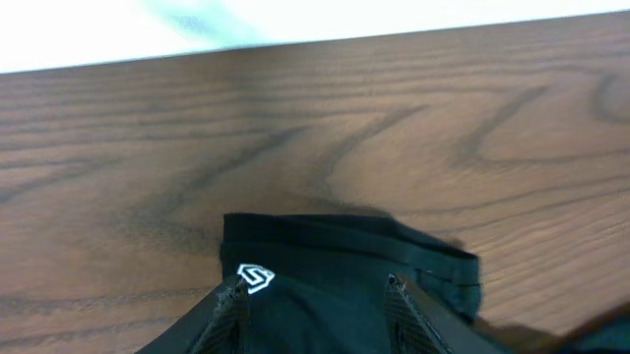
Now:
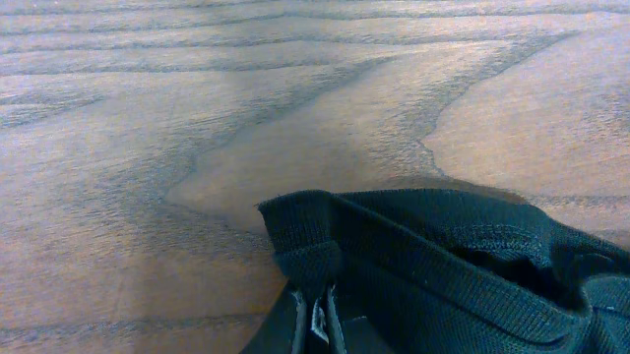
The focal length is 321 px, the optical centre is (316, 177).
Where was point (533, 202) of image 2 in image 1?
[392, 214]
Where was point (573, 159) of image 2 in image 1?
[418, 188]
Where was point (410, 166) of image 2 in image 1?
[316, 195]
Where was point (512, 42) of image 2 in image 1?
[385, 113]
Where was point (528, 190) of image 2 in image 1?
[388, 207]
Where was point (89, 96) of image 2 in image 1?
[113, 157]
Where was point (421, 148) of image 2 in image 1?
[323, 184]
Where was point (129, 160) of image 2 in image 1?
[141, 197]
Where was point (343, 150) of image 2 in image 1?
[274, 187]
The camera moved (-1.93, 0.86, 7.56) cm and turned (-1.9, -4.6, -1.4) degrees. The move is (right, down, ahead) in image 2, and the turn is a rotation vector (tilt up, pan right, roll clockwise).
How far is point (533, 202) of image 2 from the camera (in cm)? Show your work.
In image 1: (392, 214)
Lens distortion: small
With the camera's turn undone = (392, 214) rotated by (1.9, 4.6, 1.4) degrees = (419, 206)
Shift in x = 419 - 533 = -114 px
Pixels from centre = 419 - 316 = 103 px
Depth = (focal length * move right - pixels from centre * move ahead) / shift = (321 * (-1.93) - 103 * 7.56) / (-114) = (-619.53 - 778.68) / (-114) = -1398.21 / (-114) = 12.3 cm
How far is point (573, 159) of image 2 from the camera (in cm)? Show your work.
In image 1: (418, 188)
Lens distortion: small
With the camera's turn undone = (418, 188) rotated by (1.9, 4.6, 1.4) degrees = (447, 180)
Shift in x = 447 - 573 = -126 px
Pixels from centre = 447 - 316 = 131 px
Depth = (focal length * move right - pixels from centre * move ahead) / shift = (321 * (-1.93) - 131 * 7.56) / (-126) = (-619.53 - 990.36) / (-126) = -1609.89 / (-126) = 12.8 cm
